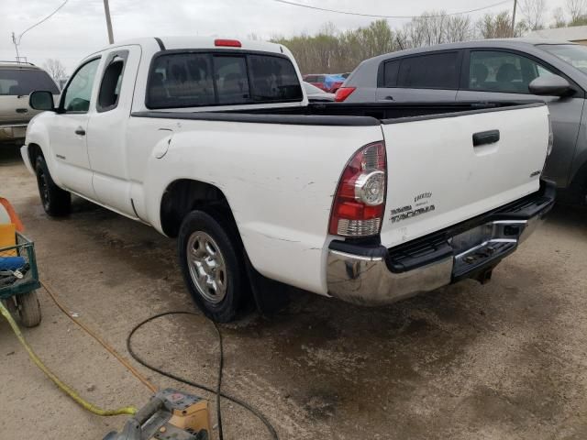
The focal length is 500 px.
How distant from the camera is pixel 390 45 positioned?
53.2 m

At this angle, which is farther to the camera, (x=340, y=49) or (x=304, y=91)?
(x=340, y=49)

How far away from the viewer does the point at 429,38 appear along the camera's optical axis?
4588 cm

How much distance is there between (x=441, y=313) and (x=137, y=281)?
7.98 feet

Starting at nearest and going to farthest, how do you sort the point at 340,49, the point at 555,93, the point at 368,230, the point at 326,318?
the point at 368,230, the point at 326,318, the point at 555,93, the point at 340,49

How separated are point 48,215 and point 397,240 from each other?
5159 mm

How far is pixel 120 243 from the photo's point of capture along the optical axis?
5.14 meters

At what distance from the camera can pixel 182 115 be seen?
3201 millimetres

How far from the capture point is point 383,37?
55188 mm

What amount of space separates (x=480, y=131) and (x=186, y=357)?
2.13 m

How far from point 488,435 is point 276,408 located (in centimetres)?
103

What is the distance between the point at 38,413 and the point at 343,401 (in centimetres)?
157

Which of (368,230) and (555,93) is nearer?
(368,230)

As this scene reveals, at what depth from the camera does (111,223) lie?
5867 mm

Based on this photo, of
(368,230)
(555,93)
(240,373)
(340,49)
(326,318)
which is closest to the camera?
(368,230)

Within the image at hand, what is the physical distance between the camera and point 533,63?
509cm

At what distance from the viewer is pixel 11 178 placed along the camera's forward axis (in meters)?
8.94

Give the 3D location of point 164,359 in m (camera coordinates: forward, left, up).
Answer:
(3.02, 0.78, -0.84)

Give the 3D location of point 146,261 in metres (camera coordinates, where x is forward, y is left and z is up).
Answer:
(4.63, 1.36, -0.39)

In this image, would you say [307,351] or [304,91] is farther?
[304,91]

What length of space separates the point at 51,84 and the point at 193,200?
892 centimetres

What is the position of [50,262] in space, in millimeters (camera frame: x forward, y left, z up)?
(4629, 2240, -394)

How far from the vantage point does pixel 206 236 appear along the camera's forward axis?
3229 millimetres
